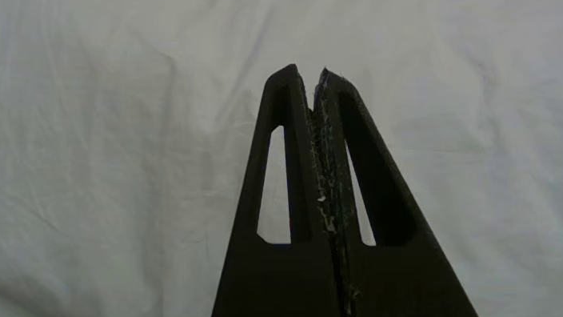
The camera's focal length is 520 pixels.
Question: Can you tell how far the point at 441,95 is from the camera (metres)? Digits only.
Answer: 0.386

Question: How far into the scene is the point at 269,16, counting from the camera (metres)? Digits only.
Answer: 0.411

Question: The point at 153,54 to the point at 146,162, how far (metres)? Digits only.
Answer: 0.084

